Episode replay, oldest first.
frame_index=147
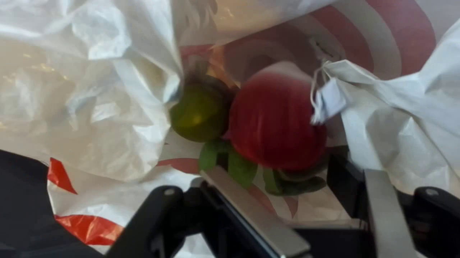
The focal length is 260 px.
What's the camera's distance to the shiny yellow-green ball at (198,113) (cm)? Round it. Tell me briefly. About 17 cm from the camera.
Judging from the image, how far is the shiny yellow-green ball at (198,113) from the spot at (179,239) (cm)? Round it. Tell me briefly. Roughly 8 cm in a straight line.
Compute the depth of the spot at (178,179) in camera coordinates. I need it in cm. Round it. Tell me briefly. Roughly 21 cm.
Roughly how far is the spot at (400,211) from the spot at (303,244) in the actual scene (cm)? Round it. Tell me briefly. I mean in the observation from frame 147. Around 5 cm.
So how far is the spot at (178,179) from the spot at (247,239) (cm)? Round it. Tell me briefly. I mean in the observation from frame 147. Straight line: 13 cm.
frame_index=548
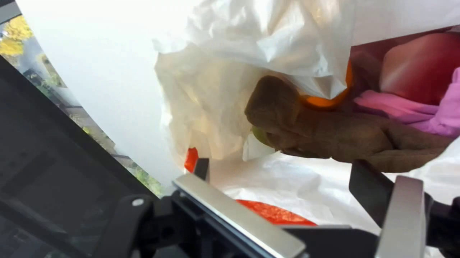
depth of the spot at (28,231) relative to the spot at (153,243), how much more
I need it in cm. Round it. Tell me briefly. Estimated 80 cm.
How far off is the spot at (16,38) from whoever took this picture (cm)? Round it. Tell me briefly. Roughly 97 cm from the viewpoint.
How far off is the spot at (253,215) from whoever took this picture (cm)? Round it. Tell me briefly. The spot at (253,215) sits about 9 cm away.
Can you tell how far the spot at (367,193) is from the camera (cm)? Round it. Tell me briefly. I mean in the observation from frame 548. Estimated at 14 cm.
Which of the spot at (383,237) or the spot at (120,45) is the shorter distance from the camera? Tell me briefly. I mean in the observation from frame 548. Closer: the spot at (383,237)
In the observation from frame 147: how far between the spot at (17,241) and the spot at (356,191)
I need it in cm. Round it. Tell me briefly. It comes to 115 cm.
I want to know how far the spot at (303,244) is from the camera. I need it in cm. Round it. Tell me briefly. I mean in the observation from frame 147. Its depth is about 7 cm.
